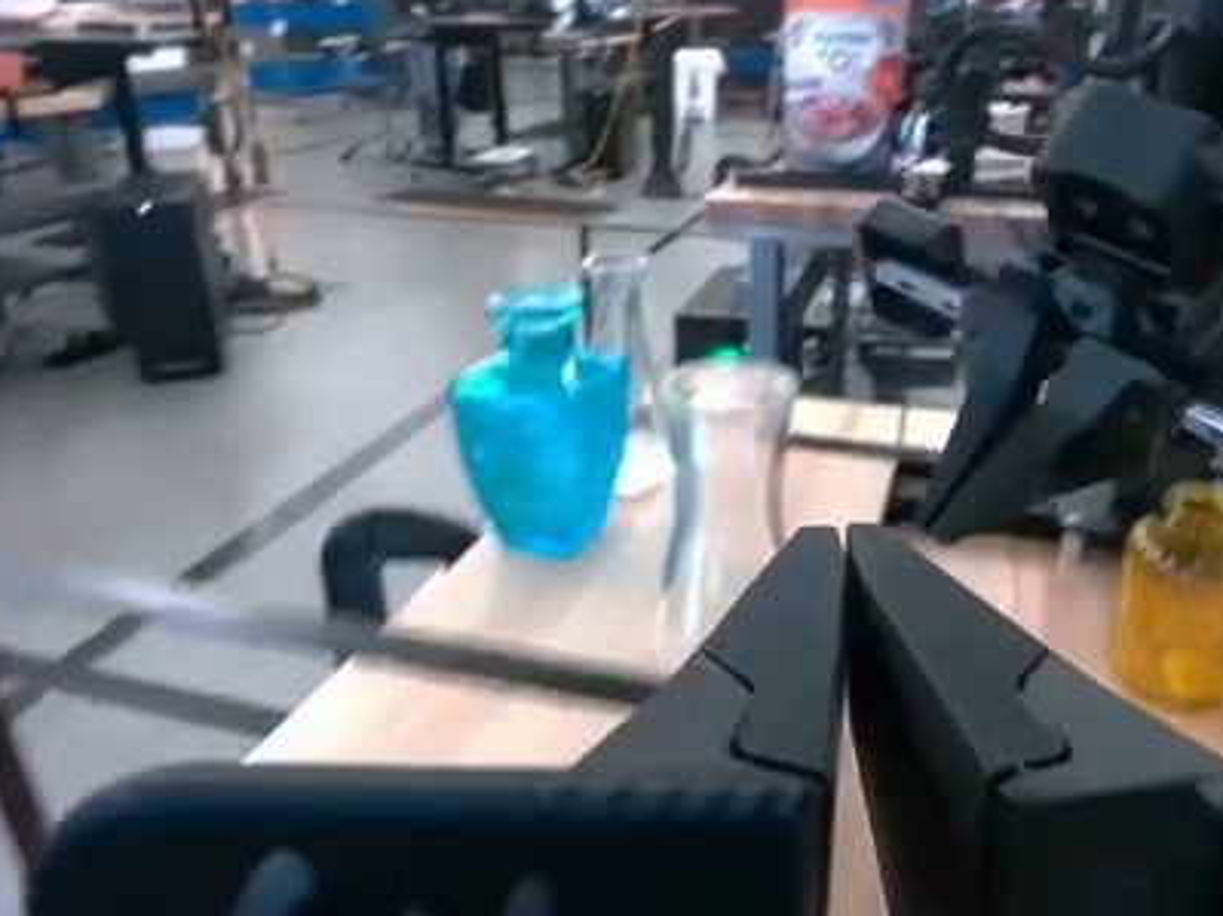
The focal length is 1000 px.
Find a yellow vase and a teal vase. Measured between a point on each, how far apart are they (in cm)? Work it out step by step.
Yellow vase: at (1193, 559), depth ≈ 44.6 cm
Teal vase: at (541, 402), depth ≈ 45.6 cm
Gap across the image ≈ 30.4 cm
Depth gap = 45.6 - 44.6 = 1.0 cm
Distance = √(gap across the image² + depth gap²) = √(30.4² + 1.0²) = 30.4 cm
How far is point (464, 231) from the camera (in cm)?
492.2
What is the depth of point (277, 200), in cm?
518.1
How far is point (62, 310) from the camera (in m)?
3.573
